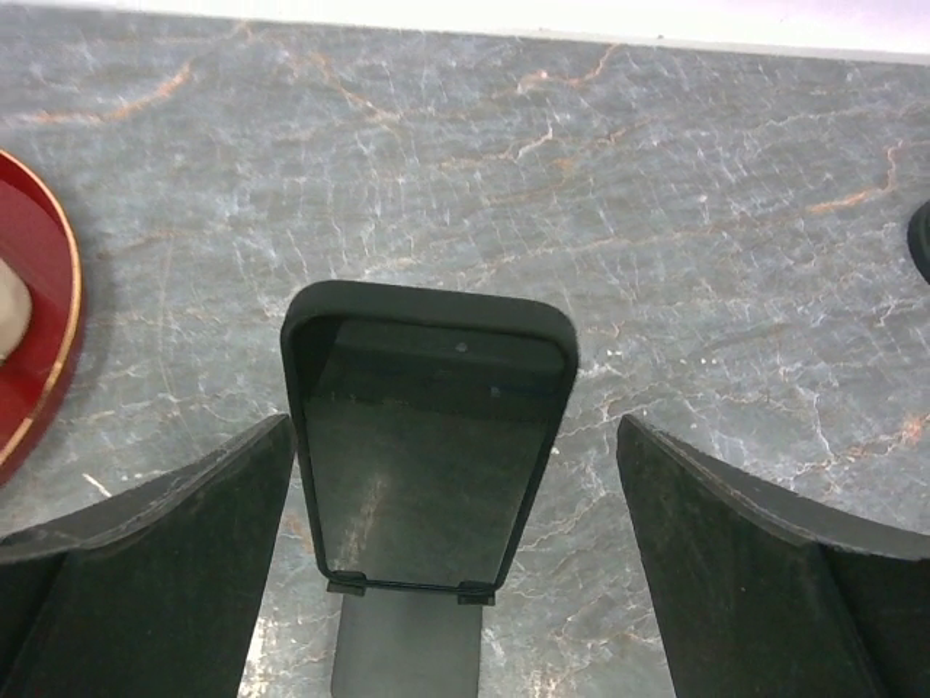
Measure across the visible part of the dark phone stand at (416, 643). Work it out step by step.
True size ≈ 6.9 cm
Endpoints: (337, 643), (480, 643)
Apparent size = 480 - 337 = 143 px
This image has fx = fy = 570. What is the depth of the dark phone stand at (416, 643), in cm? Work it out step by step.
Depth = focal length · true size / apparent size = 570 · 6.9 / 143 = 27.5 cm
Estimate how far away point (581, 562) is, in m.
0.304
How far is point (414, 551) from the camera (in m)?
0.216
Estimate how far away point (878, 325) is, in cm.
38.0
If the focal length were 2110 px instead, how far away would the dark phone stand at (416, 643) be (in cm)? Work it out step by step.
Depth = focal length · true size / apparent size = 2110 · 6.9 / 143 = 101.8 cm
